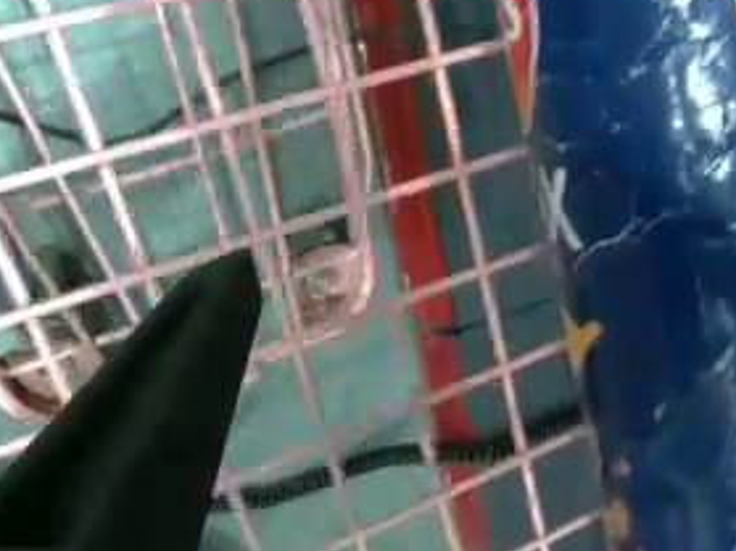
Which is nearer in depth, the can @ <708, 283> or pixel <191, 344>? Answer in a sentence.
Of pixel <191, 344> and the can @ <708, 283>, the one nearer the lens is pixel <191, 344>.

Compare the depth of pixel <629, 259> and pixel <154, 523>; which is closer to the camera? Answer in a sentence.
For pixel <629, 259> versus pixel <154, 523>, closer to the camera is pixel <154, 523>.

Estimate how far from the lens pixel <687, 90> is. [mm] Answer in a sentence.
The distance from the camera to pixel <687, 90> is 145 mm.

How far is pixel <716, 507> from me, looking through this camera? [mm] Answer in a sentence.
From the viewpoint of this photo, pixel <716, 507> is 164 mm away.

Along the viewing direction, how far away is pixel <708, 457>? [mm] Answer in a sentence.
The distance from the camera to pixel <708, 457> is 162 mm.

Report the depth value at pixel <608, 69>. [mm] Answer in a sentence.
The distance between the camera and pixel <608, 69> comes out to 151 mm.

